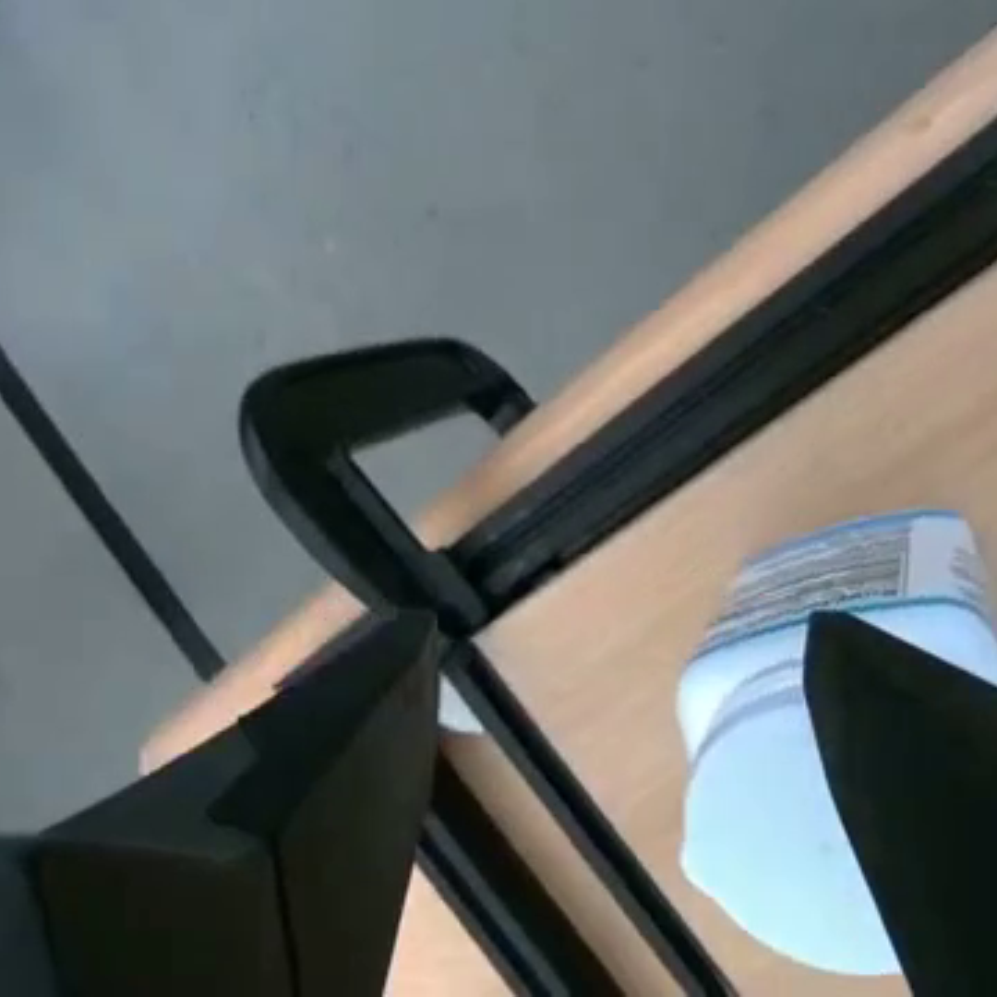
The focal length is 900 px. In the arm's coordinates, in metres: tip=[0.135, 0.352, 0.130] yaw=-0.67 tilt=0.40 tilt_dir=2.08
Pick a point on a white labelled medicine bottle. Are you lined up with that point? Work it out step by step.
White labelled medicine bottle: pixel (771, 804)
Going straight down, the gripper lands at: (734, 522)
Gap right in the picture ~ 0.018 m
Gap up in the picture ~ -0.018 m
Picture right, in the arm's axes = (cos(yaw), sin(yaw)) = (cos(-0.67), sin(-0.67)) = (0.784, -0.621)
Picture up, in the arm's axes = (-sin(yaw), cos(yaw)) = (0.621, 0.784)
Move = gap right * picture right + gap up * picture up = 0.018 * (0.784, -0.621) + (-0.018) * (0.621, 0.784) = (0.003, -0.025) m
New position = tip + move = (0.135, 0.352) + (0.003, -0.025) = (0.138, 0.327) m
Distance to move = sqrt(0.003**2 + (-0.025)**2) = 0.025 m
Lined up (within 0.02 m)? 0.025 >= 0.02, so no
